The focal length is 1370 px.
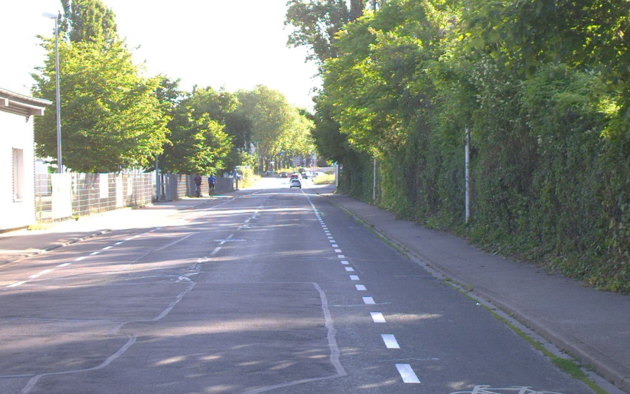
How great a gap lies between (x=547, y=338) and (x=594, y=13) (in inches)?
216

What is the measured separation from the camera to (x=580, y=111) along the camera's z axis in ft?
70.1

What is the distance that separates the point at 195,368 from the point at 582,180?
11.5 meters

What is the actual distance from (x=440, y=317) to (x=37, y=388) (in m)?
6.12

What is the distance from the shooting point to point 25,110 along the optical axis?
1473 inches

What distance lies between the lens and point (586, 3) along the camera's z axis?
644 inches

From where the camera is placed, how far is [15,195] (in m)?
36.2

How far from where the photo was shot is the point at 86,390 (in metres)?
9.89

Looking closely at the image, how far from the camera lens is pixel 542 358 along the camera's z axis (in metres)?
12.1

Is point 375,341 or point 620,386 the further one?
point 375,341

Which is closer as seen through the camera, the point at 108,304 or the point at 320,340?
the point at 320,340

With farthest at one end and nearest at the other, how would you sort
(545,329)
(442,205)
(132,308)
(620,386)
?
(442,205) → (132,308) → (545,329) → (620,386)

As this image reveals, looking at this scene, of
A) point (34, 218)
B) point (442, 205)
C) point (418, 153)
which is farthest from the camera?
point (418, 153)

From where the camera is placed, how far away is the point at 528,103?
2441 centimetres

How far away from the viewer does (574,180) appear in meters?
21.6

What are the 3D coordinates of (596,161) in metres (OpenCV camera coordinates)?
(4.18, -0.52, 20.41)

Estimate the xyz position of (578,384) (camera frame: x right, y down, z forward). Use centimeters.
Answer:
(205, 145, 1067)

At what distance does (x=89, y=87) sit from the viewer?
185 feet

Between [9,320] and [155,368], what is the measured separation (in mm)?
4482

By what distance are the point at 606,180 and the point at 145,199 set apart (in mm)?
49269

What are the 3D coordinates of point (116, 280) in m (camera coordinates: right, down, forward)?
(-3.03, 1.27, 20.97)

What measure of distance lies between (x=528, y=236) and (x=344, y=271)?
4905mm
